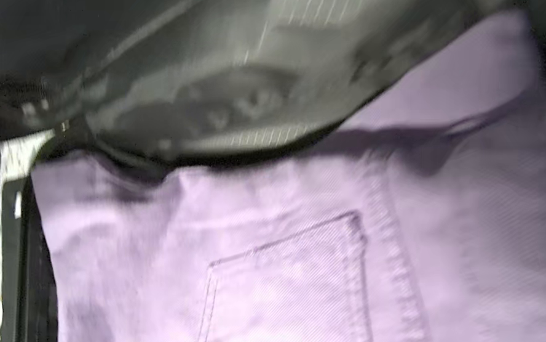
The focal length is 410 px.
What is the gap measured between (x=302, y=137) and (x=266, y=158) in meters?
0.030

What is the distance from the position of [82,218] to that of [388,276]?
0.648ft

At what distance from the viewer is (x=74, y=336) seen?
26.4 cm

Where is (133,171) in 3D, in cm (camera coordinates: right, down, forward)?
(-9.8, 0.2, 29.0)

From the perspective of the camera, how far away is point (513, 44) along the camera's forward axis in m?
0.175

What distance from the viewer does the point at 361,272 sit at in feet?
0.659

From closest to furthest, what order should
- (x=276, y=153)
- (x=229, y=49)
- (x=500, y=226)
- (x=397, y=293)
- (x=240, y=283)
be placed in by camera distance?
(x=500, y=226), (x=397, y=293), (x=229, y=49), (x=240, y=283), (x=276, y=153)

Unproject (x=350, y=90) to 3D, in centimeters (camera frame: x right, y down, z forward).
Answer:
(4.0, -3.7, 22.5)

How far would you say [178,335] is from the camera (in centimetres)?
26.7

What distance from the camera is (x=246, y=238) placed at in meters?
0.249

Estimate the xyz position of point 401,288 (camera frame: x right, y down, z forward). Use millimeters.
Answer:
(58, 51, 184)

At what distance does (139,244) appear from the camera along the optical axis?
0.894ft

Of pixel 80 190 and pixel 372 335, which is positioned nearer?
pixel 372 335

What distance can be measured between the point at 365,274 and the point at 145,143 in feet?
0.538

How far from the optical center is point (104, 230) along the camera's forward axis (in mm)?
269

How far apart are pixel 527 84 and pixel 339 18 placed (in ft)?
0.260

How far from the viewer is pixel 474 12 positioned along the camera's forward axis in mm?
183

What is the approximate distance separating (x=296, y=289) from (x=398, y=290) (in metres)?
0.058

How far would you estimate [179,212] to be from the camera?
0.913 ft

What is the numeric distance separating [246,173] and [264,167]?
1.2 cm

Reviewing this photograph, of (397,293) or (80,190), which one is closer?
(397,293)

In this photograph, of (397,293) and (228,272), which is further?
(228,272)

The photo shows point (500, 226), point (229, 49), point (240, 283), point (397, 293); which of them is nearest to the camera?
point (500, 226)
